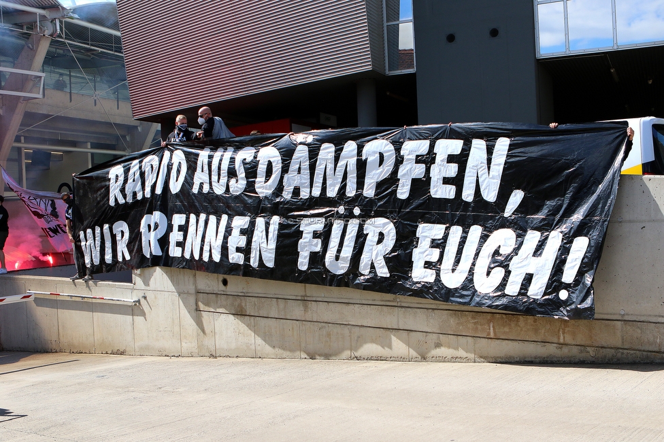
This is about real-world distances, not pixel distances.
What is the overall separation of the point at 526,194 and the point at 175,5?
1233 cm

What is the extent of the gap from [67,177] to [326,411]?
26732 mm

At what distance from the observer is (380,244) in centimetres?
709

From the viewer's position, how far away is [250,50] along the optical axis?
1419 cm

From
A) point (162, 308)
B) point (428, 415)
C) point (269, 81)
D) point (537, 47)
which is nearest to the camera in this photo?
point (428, 415)

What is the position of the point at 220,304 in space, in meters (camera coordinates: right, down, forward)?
(-1.71, 1.29, 8.88)

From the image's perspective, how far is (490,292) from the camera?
6.27m

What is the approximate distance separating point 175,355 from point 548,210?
6391mm

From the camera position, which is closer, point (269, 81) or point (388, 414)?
point (388, 414)

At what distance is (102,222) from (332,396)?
254 inches

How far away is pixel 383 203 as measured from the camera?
7090 mm

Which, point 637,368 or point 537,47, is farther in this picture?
point 537,47

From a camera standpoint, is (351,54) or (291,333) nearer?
(291,333)

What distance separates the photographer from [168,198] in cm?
932

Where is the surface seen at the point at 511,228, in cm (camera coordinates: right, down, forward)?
(192, 8, 620)

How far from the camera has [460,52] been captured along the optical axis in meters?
12.3

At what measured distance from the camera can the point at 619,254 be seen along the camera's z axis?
5902 millimetres

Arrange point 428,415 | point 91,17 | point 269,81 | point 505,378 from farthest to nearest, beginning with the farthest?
1. point 91,17
2. point 269,81
3. point 505,378
4. point 428,415

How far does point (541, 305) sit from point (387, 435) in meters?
2.42

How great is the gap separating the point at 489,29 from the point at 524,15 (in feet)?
2.33

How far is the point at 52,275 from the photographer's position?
1306 centimetres

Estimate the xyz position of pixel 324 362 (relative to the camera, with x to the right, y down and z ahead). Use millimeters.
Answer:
(-104, 1875, 7672)

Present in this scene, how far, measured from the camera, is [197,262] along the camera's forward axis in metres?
8.88
